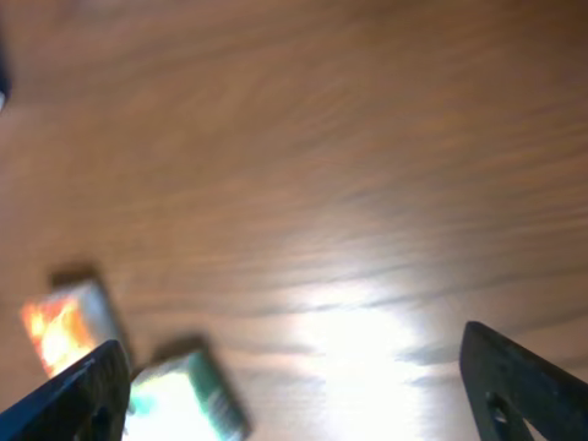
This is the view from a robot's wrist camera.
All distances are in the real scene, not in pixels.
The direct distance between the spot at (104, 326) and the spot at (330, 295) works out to 0.163m.
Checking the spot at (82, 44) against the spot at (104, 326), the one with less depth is the spot at (82, 44).
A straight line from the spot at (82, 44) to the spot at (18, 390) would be 0.311m long.
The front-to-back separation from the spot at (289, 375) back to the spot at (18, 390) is 0.103m.
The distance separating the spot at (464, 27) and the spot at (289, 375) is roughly 0.208m.
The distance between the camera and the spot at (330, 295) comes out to 0.223m.
